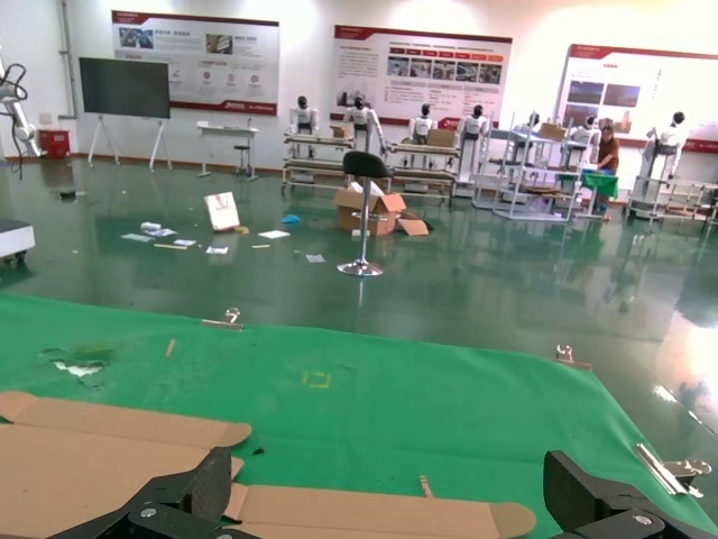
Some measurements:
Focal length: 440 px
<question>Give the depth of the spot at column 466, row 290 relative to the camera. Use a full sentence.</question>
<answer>The estimated depth of the spot at column 466, row 290 from the camera is 3.43 m.</answer>
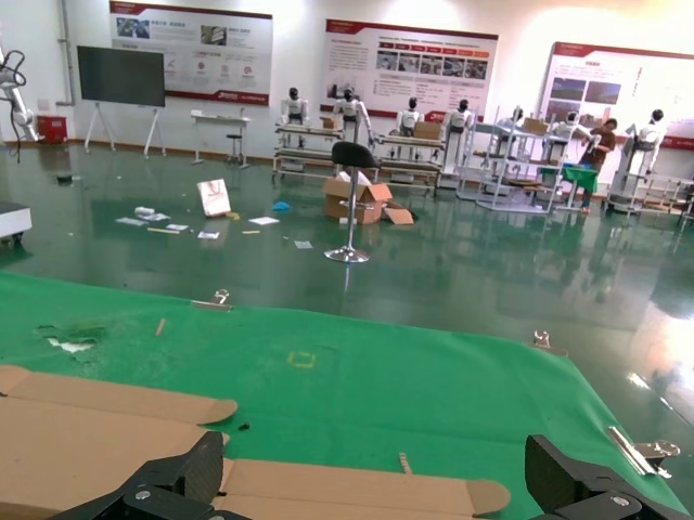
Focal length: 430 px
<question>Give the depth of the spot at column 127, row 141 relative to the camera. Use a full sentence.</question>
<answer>The estimated depth of the spot at column 127, row 141 from the camera is 6.32 m.</answer>
